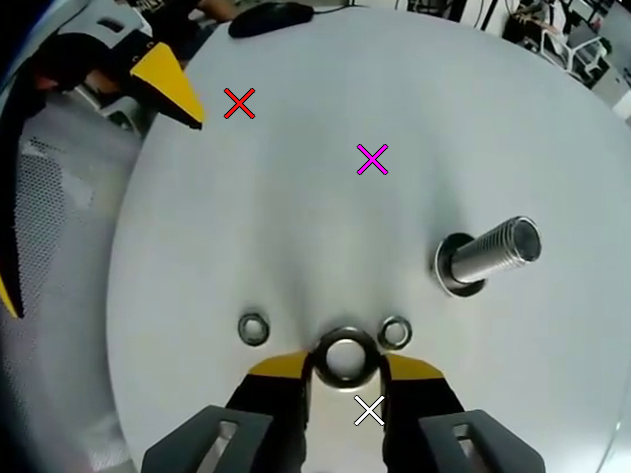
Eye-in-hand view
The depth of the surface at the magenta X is 0.151 m.
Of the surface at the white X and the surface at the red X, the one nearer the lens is the surface at the white X.
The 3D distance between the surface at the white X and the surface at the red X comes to 0.242 m.
